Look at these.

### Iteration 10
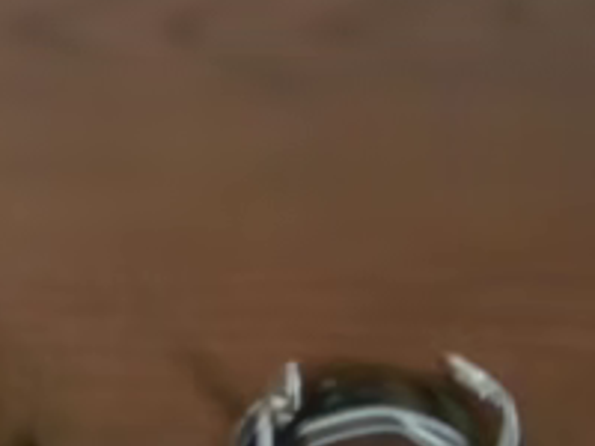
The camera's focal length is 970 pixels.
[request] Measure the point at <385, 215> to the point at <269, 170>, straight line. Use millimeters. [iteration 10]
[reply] 65 mm

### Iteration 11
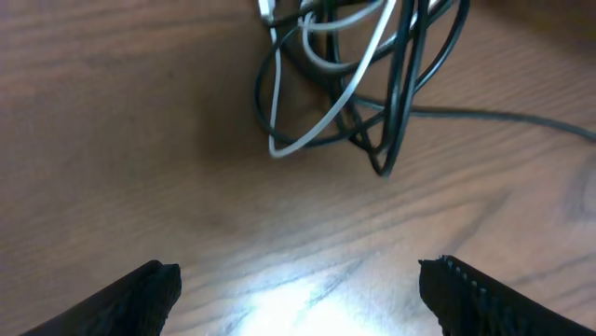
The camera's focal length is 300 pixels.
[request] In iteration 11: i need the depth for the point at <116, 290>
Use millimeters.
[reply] 69 mm
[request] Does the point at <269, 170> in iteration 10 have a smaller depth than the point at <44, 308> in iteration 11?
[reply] no
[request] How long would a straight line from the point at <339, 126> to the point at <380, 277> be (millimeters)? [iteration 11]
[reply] 105 mm
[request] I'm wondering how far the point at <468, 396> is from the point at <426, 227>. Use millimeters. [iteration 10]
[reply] 99 mm
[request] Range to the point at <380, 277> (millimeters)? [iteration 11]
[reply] 201 mm
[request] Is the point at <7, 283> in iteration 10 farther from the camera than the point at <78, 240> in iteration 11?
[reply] yes
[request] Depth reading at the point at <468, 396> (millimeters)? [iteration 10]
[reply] 480 mm
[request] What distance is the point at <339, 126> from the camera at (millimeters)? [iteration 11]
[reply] 206 mm
